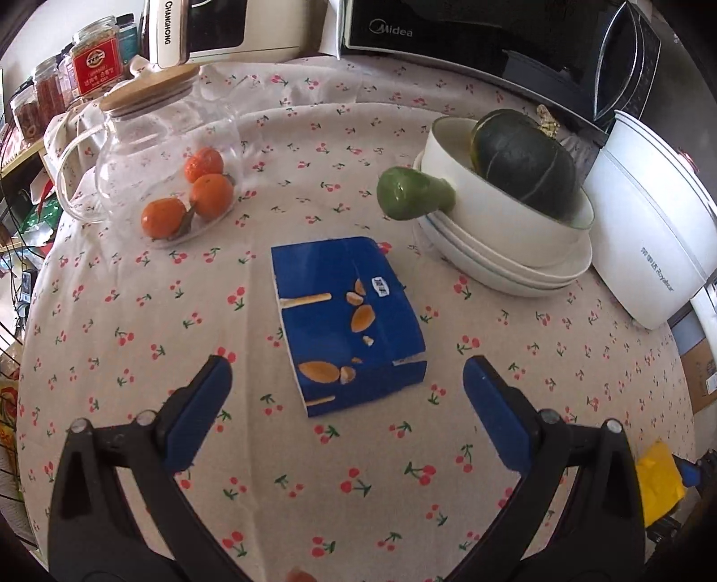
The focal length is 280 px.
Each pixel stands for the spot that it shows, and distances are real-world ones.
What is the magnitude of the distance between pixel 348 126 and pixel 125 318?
0.917ft

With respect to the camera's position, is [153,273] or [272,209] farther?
[272,209]

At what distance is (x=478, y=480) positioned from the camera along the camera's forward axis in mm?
111

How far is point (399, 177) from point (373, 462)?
14.9 centimetres

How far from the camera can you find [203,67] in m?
0.211

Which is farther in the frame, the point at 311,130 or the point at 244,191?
the point at 311,130

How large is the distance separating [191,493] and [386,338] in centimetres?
13.7

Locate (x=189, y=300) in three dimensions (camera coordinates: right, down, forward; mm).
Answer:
(-104, 13, 162)

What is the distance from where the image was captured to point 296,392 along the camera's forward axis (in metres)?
0.137

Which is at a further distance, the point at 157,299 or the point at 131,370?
the point at 157,299

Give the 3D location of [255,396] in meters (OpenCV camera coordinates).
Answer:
(-0.049, 0.062, 0.133)

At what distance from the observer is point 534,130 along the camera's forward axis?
0.140 metres

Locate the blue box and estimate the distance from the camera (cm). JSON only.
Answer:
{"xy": [347, 320], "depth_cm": 14.0}

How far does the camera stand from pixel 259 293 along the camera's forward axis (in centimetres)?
17.1

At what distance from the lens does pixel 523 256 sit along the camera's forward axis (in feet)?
0.484

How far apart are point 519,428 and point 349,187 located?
0.230m

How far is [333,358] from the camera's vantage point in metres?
0.126

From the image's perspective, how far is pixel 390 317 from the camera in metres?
0.145
